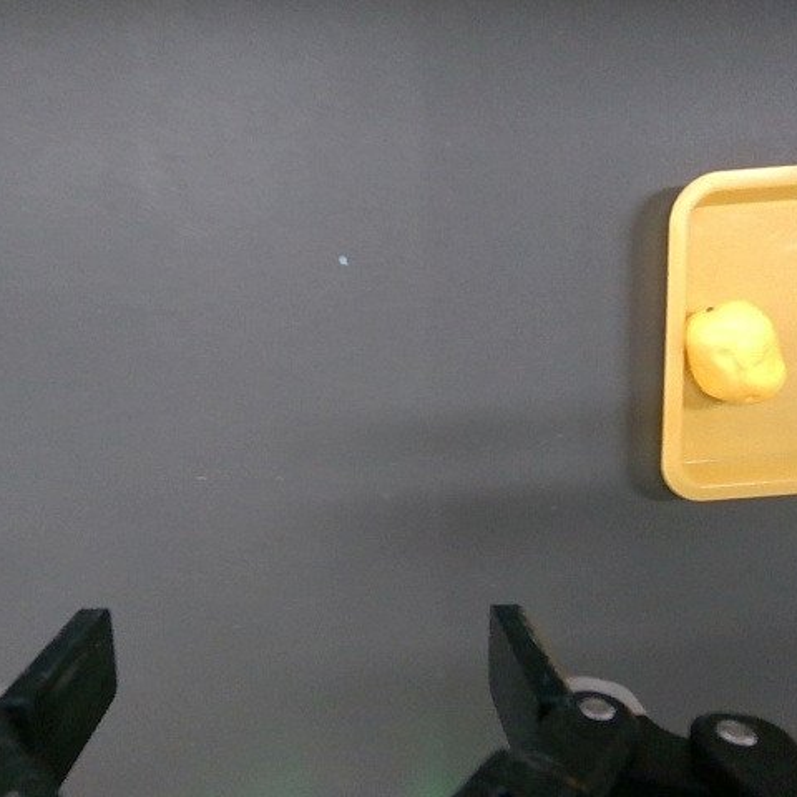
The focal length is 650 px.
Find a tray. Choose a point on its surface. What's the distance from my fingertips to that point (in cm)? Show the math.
Where the fingertips would meet: pixel (303, 648), depth ≈ 16.4 cm
Tray: pixel (776, 236), depth ≈ 51.5 cm
Forward = object depth − fingertip depth = 51.5 − 16.4 = 35.1 cm
Right of the fingertips ≈ 35.9 cm
Down from the fingertips ≈ -19.9 cm
Distance = √(forward² + right² + down²) = √(35.1² + 35.9² + (-19.9)²) = 54.0 cm
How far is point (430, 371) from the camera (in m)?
0.539
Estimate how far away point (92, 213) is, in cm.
51.0
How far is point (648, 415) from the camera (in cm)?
54.9
